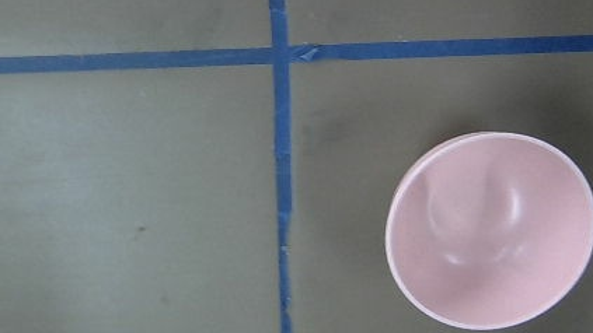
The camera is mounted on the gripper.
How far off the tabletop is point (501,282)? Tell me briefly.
Its height is 0.9 in.
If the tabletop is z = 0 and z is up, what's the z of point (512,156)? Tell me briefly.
It's 0.6 in up.
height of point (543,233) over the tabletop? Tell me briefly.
Its height is 0.9 in.
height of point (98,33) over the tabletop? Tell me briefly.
Its height is 0.0 in.
